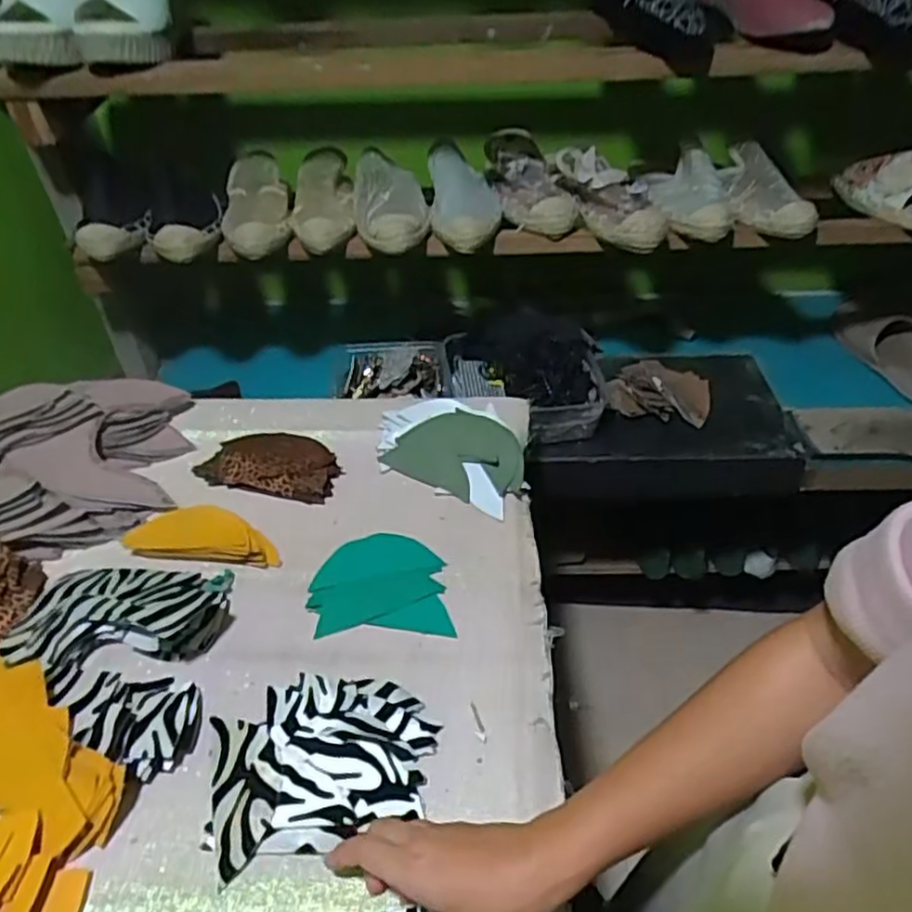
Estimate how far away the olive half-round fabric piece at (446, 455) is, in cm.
72.1
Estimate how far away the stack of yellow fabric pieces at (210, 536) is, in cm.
65.0
